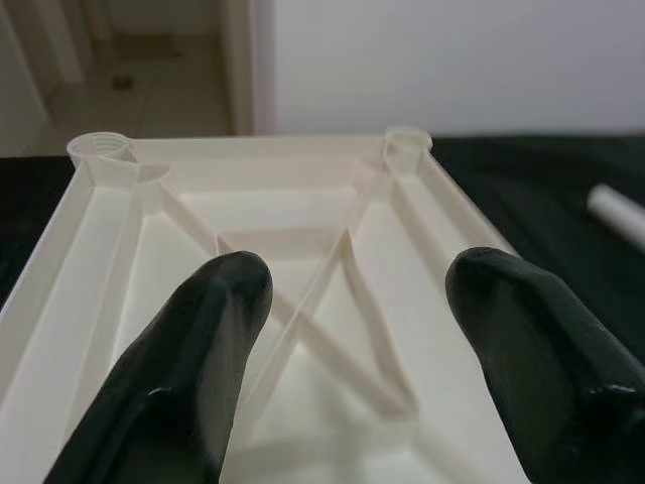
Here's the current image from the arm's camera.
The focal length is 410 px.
Query: Work out how far pixel (381,393) is from the camera's viewpoint. Answer in millimeters. A rough figure will do.
Result: 241 millimeters
Query: does pixel (205,314) sit further than 100 millimeters away from the lens
(yes/no)
Result: no
Query: Find the distance between pixel (98,174) and the camera. Answer in millimeters. A rough figure will do.
Result: 357 millimeters
